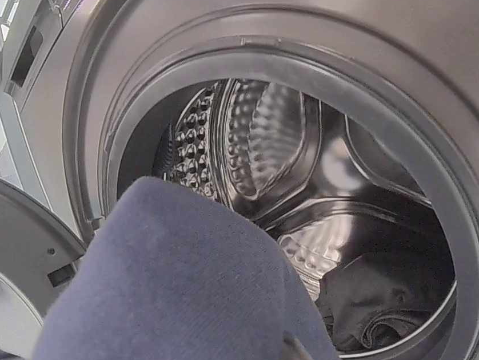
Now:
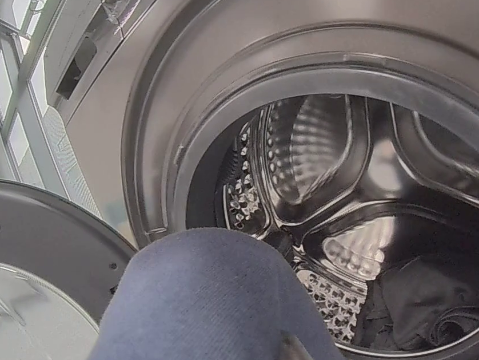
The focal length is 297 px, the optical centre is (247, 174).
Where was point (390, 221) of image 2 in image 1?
[345, 220]
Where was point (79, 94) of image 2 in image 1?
[30, 80]
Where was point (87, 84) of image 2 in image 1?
[36, 70]
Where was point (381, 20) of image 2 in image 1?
[282, 1]
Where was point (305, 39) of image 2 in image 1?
[213, 24]
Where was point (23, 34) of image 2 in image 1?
[3, 22]
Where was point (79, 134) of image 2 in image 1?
[30, 121]
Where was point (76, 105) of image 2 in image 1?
[27, 91]
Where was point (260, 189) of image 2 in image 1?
[219, 183]
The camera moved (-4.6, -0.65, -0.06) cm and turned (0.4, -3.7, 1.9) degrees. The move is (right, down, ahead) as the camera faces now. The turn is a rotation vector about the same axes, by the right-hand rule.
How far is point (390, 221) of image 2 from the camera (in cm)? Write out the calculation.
Same point in image 1: (345, 220)
Lens distortion: too large to triangulate
Depth by eye ≈ 44.9 cm
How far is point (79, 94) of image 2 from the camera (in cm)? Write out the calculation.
Same point in image 1: (30, 80)
Lens distortion: too large to triangulate
Depth by eye ≈ 31.6 cm
